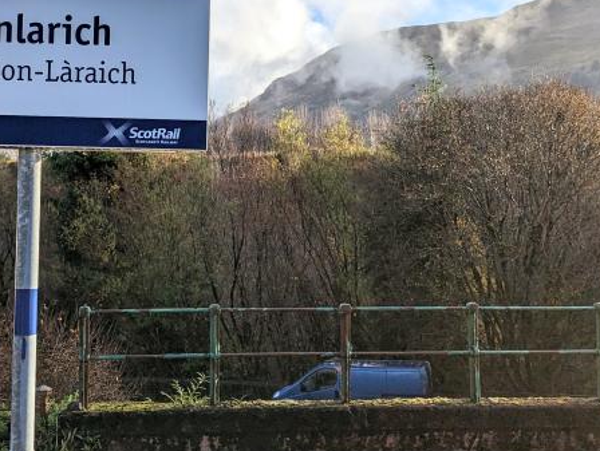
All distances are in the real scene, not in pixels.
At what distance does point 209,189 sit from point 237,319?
18.8 ft

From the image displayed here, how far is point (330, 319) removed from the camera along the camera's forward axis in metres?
34.4

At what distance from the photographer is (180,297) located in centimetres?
3514

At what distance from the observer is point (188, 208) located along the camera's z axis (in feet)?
117

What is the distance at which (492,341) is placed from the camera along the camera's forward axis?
28.7 m

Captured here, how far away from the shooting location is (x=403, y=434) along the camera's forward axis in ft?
28.7

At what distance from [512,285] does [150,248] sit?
48.0 feet

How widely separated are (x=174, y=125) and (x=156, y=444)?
160 inches

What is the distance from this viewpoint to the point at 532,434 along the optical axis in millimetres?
9090

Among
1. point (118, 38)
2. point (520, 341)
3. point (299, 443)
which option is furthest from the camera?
point (520, 341)

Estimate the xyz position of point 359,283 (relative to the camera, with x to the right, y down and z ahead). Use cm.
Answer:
(224, 220, 3415)

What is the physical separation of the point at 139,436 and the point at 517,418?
12.3 ft

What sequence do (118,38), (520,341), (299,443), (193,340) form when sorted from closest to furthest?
(118,38)
(299,443)
(520,341)
(193,340)

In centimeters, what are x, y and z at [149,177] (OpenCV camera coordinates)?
(-648, -206, 3617)

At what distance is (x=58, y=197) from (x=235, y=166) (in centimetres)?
801

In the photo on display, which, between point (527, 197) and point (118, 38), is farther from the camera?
point (527, 197)

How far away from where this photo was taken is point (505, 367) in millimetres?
26452

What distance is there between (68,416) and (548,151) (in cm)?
2260

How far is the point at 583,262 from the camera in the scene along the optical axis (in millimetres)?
27050

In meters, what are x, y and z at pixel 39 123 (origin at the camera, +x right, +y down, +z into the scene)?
(-1.57, -0.61, 4.98)

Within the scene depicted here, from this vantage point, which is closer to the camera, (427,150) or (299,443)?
(299,443)

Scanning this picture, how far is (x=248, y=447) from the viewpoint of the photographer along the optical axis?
8436mm

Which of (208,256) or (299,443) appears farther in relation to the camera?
(208,256)
